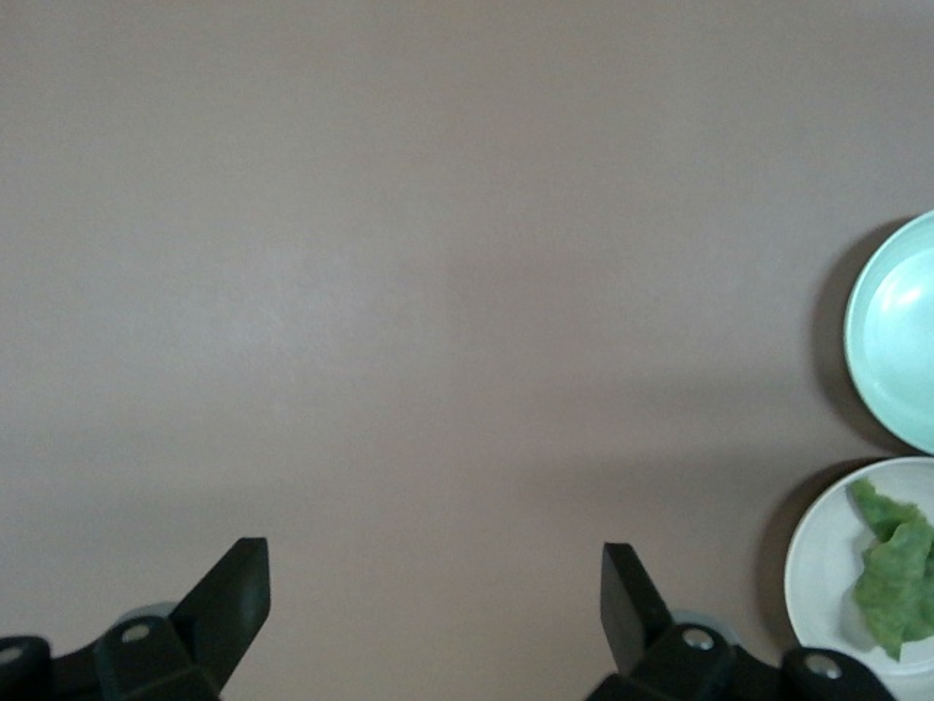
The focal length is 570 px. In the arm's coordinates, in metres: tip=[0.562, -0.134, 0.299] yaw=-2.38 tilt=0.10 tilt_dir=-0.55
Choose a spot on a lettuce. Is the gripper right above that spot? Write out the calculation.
Lettuce: at (893, 571)
Spot straight below the gripper: (470, 436)
Gap right in the image ~ 0.324 m
Gap up in the image ~ -0.106 m
Image right, in the arm's axes = (cos(yaw), sin(yaw)) = (cos(-2.38), sin(-2.38)) = (-0.724, -0.690)
Image up, in the arm's axes = (-sin(yaw), cos(yaw)) = (0.690, -0.724)
Move = gap right * image right + gap up * image up = 0.324 * (-0.724, -0.690) + (-0.106) * (0.690, -0.724) = (-0.308, -0.147) m
New position = tip + move = (0.562, -0.134) + (-0.308, -0.147) = (0.254, -0.281) m
Distance to move = sqrt((-0.308)**2 + (-0.147)**2) = 0.341 m
Lined up (within 0.02 m)? 0.341 >= 0.02, so no
